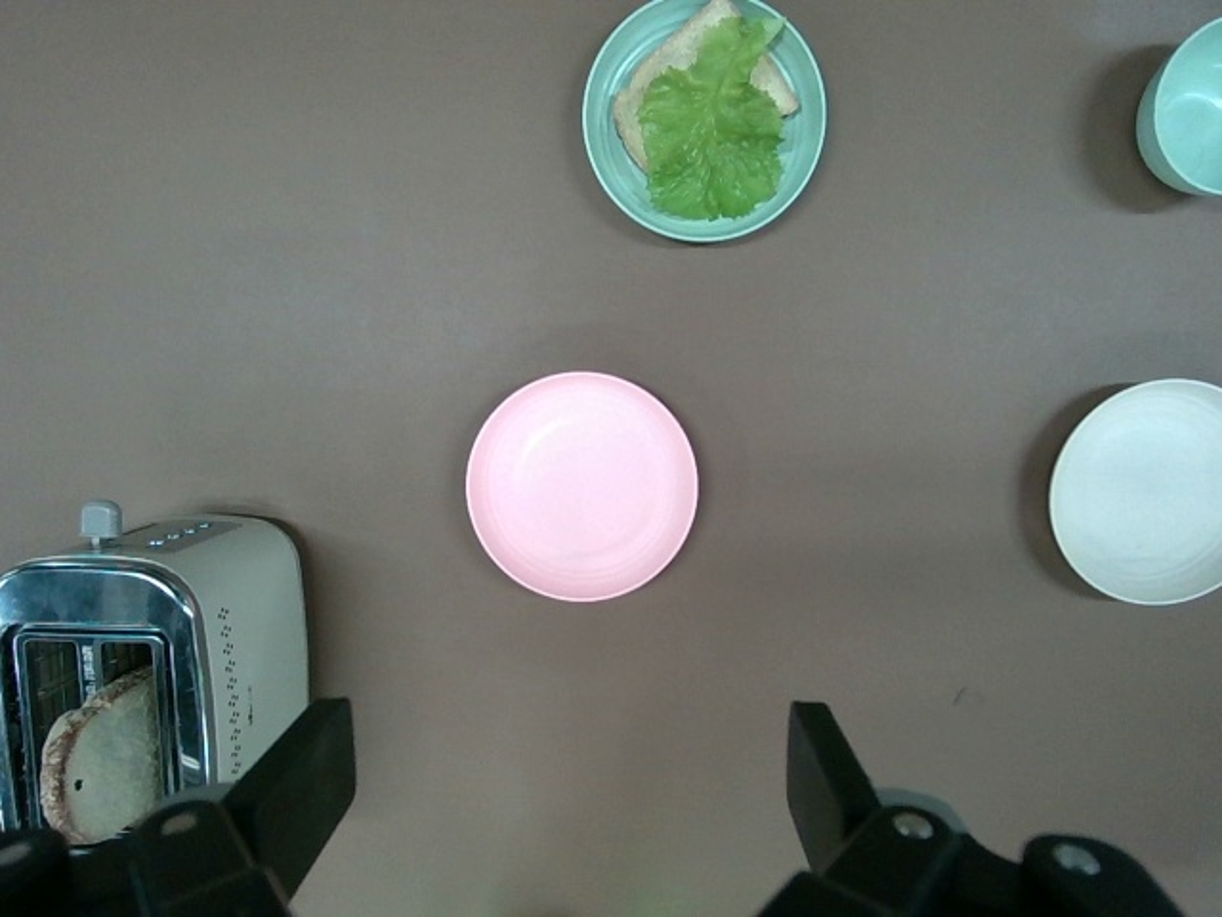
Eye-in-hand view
The real-world width of the pale pink plate at pixel <583, 488> is close to 19.9 centimetres.
From the pale pink plate at pixel <583, 488> to the cream-beige plate at pixel <1144, 490> it is 48.9 centimetres.
The picture puts the cream-beige plate at pixel <1144, 490> at a depth of 63.8 centimetres.
The distance between the lens and the pale pink plate at pixel <583, 488> is 65.3 centimetres.
